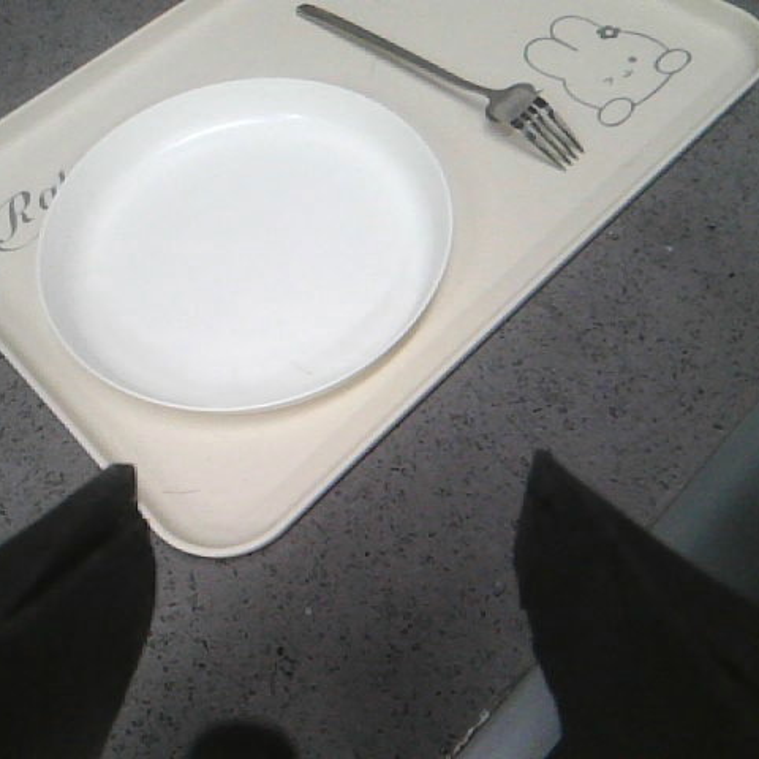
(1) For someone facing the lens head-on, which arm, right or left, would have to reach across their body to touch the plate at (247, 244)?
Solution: left
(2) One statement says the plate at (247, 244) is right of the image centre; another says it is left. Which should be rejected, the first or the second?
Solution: the first
